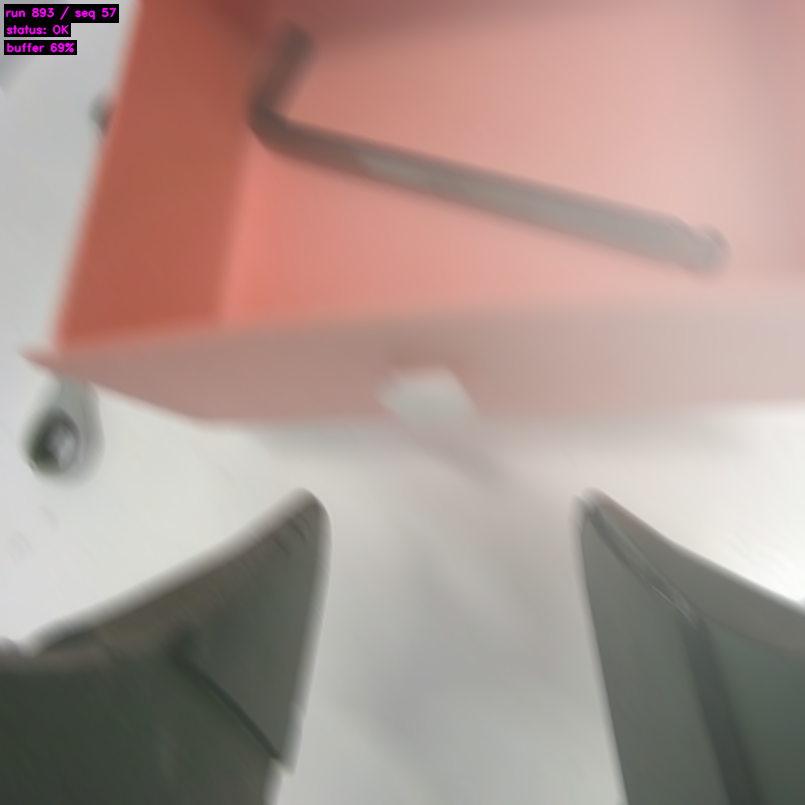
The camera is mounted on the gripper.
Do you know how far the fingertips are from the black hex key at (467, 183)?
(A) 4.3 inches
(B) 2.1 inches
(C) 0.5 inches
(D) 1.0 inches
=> A
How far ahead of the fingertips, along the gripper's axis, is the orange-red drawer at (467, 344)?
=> 0.8 inches
